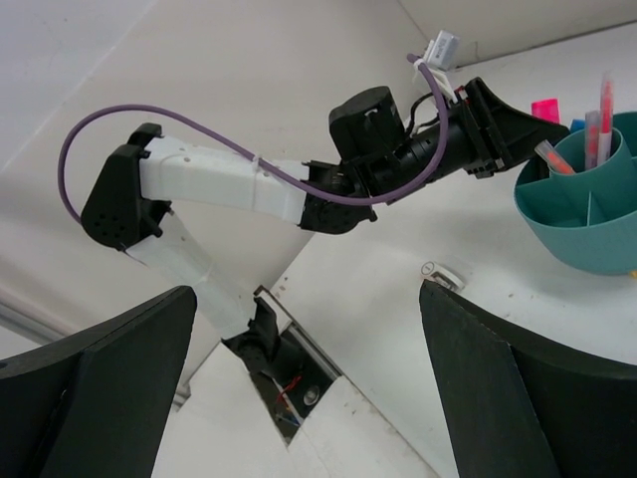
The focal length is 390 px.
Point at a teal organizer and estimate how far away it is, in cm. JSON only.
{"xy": [580, 213], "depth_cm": 38.9}
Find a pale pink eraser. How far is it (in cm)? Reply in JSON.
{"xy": [544, 110], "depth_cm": 38.3}
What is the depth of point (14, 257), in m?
0.737
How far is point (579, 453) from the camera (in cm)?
6.1
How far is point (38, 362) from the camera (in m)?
0.076
